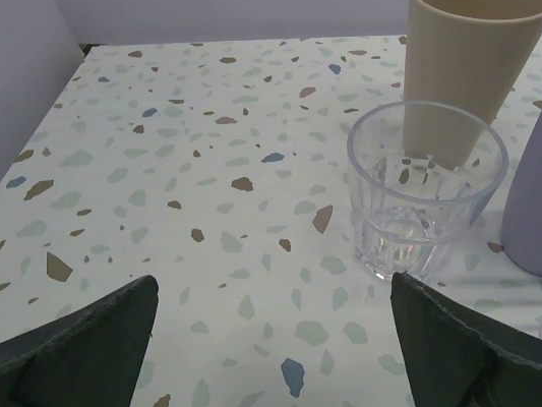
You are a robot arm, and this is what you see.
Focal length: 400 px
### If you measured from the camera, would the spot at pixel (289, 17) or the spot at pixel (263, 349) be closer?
the spot at pixel (263, 349)

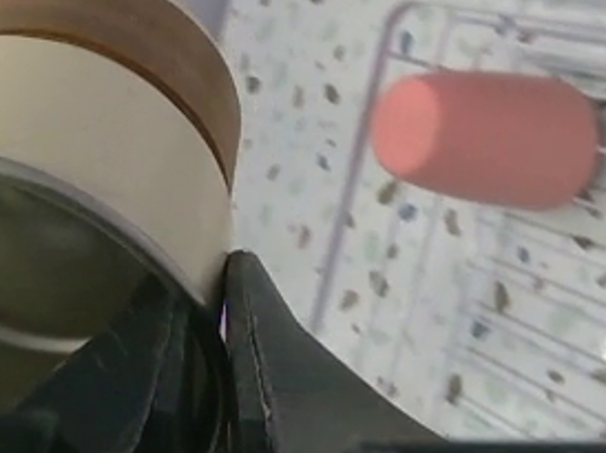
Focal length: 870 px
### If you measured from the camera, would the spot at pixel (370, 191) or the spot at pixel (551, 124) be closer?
the spot at pixel (551, 124)

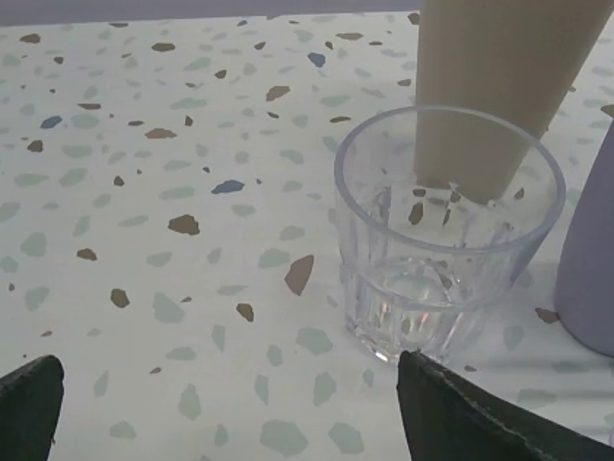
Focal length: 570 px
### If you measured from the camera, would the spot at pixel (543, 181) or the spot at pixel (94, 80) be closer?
the spot at pixel (543, 181)

